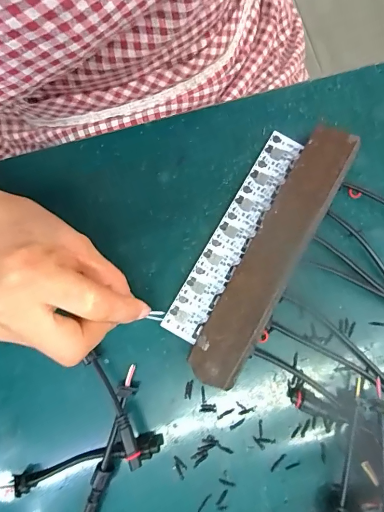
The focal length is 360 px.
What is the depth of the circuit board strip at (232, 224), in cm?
27.7
